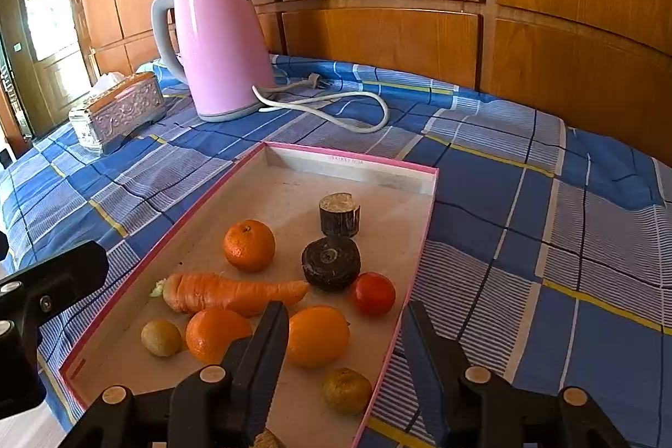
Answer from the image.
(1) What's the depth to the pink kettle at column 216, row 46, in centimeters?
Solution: Around 43.0 cm.
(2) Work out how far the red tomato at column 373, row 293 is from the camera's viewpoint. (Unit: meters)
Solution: Around 0.210 m.
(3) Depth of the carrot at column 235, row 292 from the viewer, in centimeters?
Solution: Around 20.9 cm.
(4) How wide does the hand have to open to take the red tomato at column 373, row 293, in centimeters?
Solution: Around 2.9 cm.
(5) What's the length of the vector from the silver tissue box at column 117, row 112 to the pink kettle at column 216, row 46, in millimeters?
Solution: Around 228 mm.
